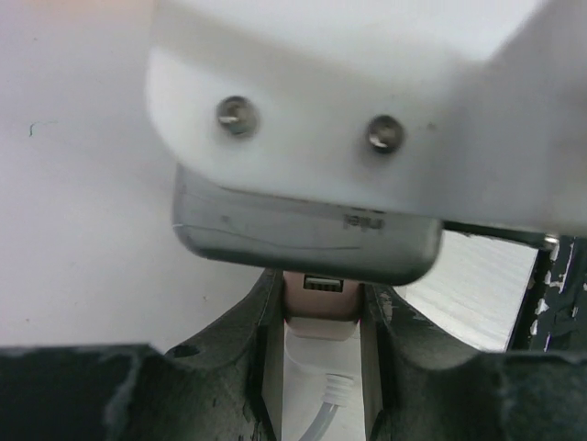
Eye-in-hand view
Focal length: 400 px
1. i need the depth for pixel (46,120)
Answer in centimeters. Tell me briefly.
Maybe 26.3 centimetres.
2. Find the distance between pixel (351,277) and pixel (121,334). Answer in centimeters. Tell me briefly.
I'd say 18.5 centimetres.
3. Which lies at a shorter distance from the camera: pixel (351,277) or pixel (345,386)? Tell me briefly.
Pretty sure it's pixel (351,277).
